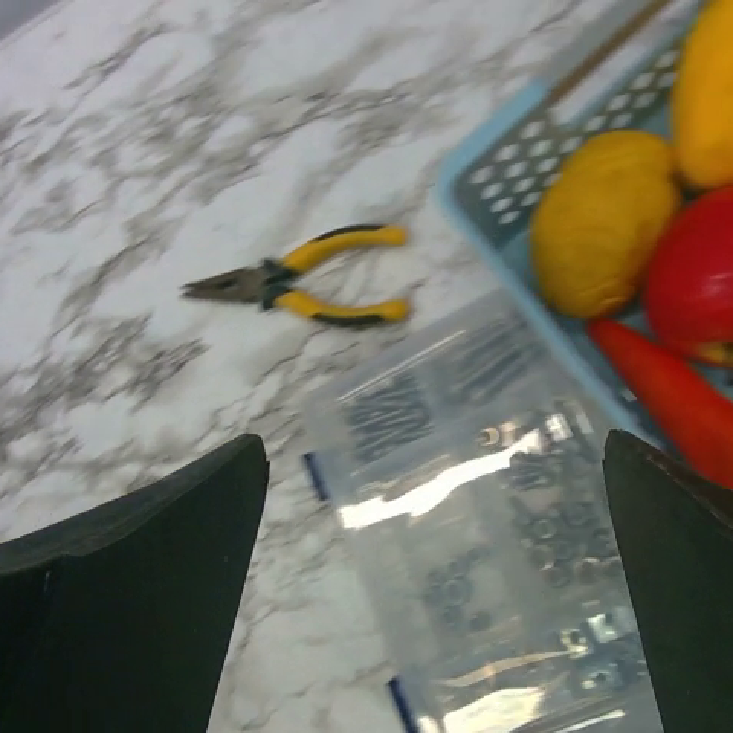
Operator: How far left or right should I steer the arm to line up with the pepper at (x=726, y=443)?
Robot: right 11.1 cm
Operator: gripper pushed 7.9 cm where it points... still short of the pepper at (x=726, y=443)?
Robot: no
